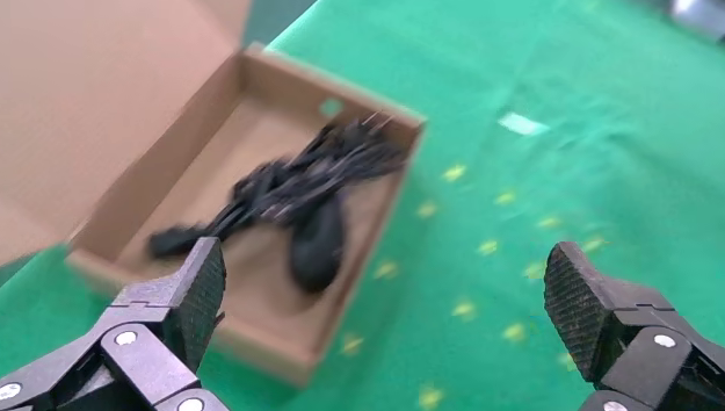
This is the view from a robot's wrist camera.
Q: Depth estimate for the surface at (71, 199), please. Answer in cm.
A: 31.7
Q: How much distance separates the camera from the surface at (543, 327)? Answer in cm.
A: 39.8
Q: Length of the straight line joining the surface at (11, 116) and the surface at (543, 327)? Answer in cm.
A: 39.6
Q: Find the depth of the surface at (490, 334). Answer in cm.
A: 38.7
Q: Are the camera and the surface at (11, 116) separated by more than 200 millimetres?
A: Yes.
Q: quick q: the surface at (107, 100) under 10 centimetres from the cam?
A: No.
